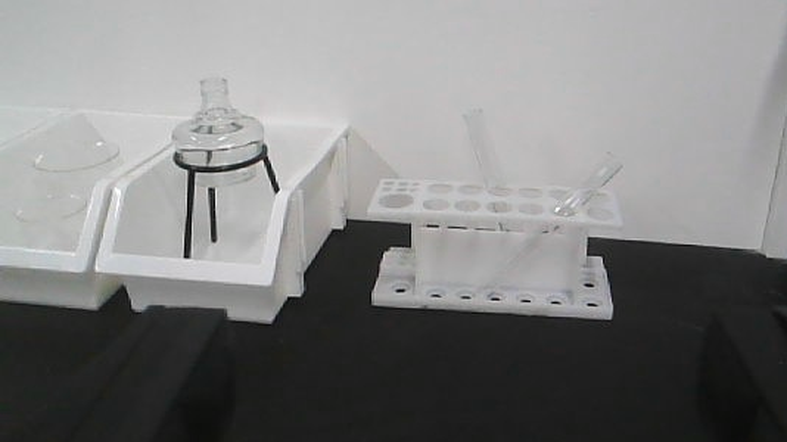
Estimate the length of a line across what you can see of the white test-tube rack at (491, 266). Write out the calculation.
Real span ≈ 11.0 cm
Opposite edges: (489, 311), (496, 187)
Span in the image = √((496 − 489)² + (311 − 187)²) = 124 px
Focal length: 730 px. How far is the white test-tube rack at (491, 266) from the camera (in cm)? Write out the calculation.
Distance from the camera = focal length × real span ÷ span in the image = 730 × 11.0 ÷ 124 = 64.8 cm
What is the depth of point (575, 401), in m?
0.54
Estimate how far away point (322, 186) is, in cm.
71.8
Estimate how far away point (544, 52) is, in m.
0.72
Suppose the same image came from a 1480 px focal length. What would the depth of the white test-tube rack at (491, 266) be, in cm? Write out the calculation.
Distance from the camera = focal length × real span ÷ span in the image = 1480 × 11.0 ÷ 124 = 131.3 cm
